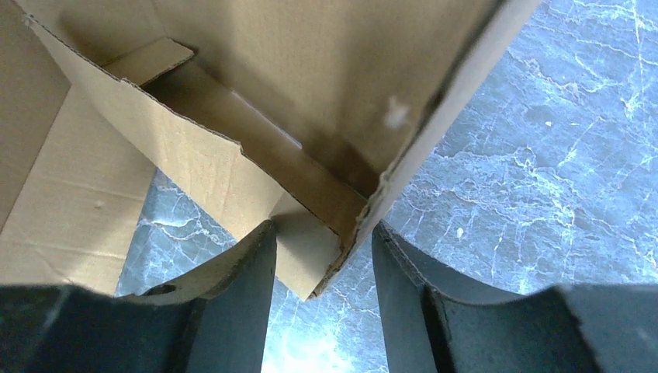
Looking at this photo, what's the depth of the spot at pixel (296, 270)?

It's 16 cm away.

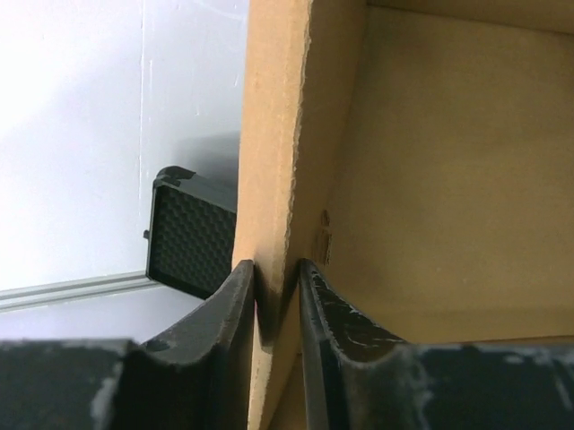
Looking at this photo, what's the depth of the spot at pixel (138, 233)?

It's 74 cm away.

